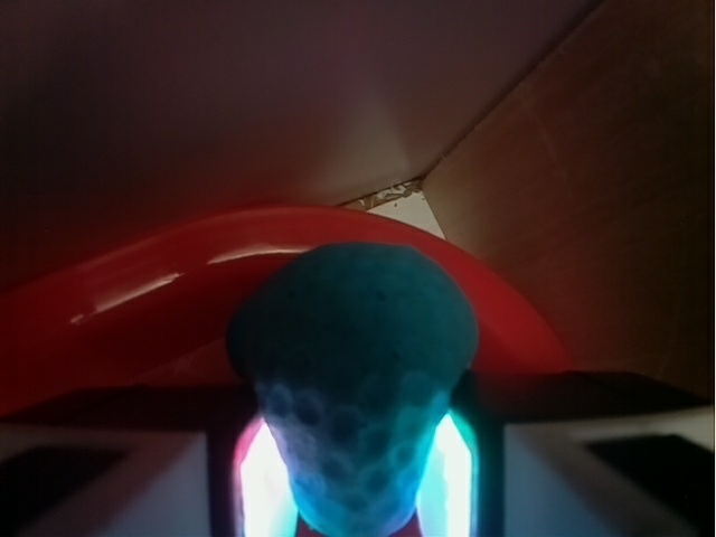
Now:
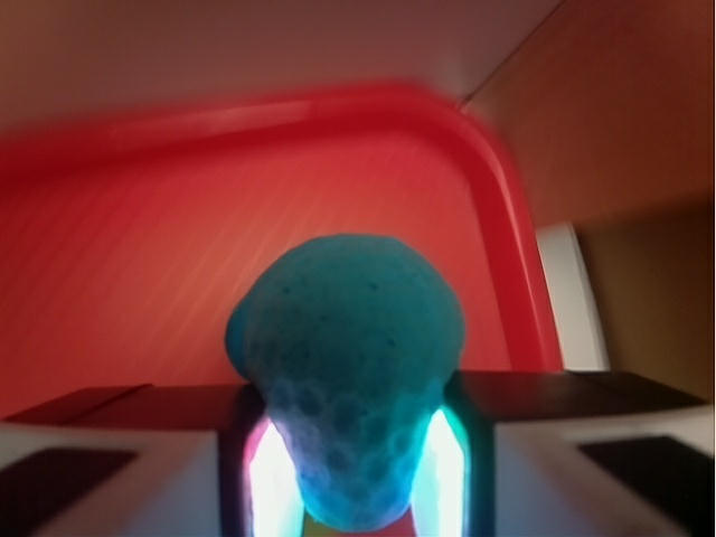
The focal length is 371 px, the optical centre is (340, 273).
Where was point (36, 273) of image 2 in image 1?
out of view
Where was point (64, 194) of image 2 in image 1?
out of view
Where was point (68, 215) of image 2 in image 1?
out of view
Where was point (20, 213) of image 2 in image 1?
out of view
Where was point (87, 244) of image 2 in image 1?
out of view
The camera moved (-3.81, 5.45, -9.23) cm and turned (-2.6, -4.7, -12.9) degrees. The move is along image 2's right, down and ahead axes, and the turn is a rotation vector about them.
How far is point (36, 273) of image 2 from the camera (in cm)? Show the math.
Match in image 1: out of view, so can't triangulate
Depth ≈ 12.7 cm
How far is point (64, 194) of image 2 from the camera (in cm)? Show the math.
Match in image 1: out of view, so can't triangulate
Depth ≈ 12.7 cm
